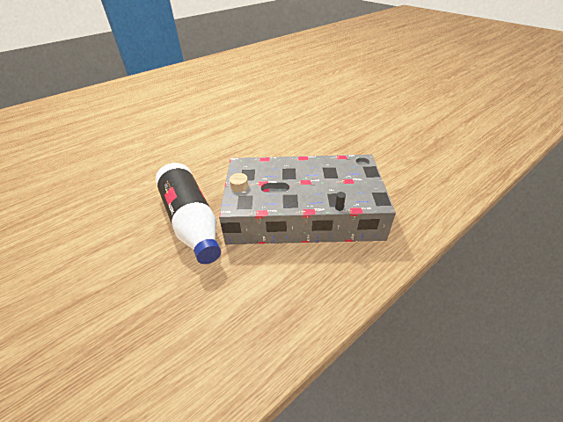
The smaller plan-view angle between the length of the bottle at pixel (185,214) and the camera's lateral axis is 62°.
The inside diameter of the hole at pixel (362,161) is 2 centimeters.
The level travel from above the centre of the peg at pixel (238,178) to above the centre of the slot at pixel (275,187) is 5 centimeters.
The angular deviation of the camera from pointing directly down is 46°.
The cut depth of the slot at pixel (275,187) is 1 centimeter.
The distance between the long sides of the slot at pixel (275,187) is 2 centimeters.
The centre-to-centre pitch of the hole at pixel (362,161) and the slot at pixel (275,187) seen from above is 14 centimeters.
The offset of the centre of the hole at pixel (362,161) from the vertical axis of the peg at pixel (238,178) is 19 centimeters.
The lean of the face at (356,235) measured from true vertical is 0°.
